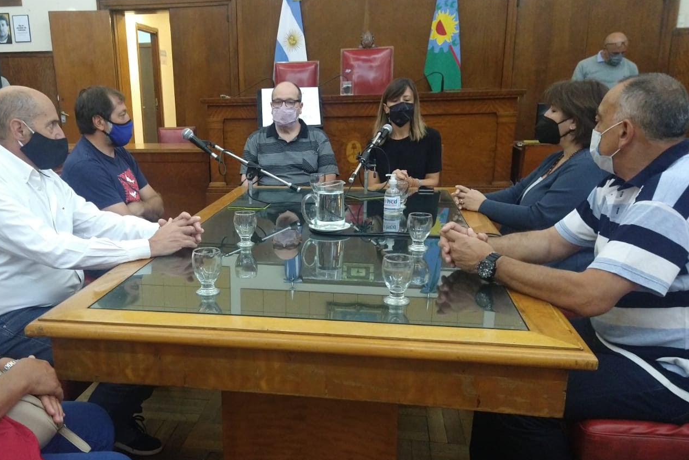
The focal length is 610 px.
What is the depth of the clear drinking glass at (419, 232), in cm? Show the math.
Edge pixels: (419, 212), (419, 252)
True span across the line of sight: about 10.9 cm
Span in the image = 252 - 212 = 40 px
Distance from the camera = focal length * true span / span in the image = 610 * 10.9 / 40 = 166.2 cm
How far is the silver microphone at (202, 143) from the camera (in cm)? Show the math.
Edge pixels: (181, 132), (219, 157)
True span across the line of sight: about 17.7 cm
Span in the image = sqrt((219 - 181)^2 + (157 - 132)^2) = 45 px
Distance from the camera = focal length * true span / span in the image = 610 * 17.7 / 45 = 239.9 cm
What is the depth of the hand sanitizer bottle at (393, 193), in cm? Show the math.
Edge pixels: (388, 175), (395, 213)
True span across the line of sight: about 12.6 cm
Span in the image = sqrt((395 - 388)^2 + (213 - 175)^2) = 39 px
Distance from the camera = focal length * true span / span in the image = 610 * 12.6 / 39 = 197.1 cm
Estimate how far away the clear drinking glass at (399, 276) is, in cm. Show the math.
Edge pixels: (397, 253), (397, 306)
True span across the line of sight: about 11.0 cm
Span in the image = 306 - 253 = 53 px
Distance from the camera = focal length * true span / span in the image = 610 * 11.0 / 53 = 126.6 cm
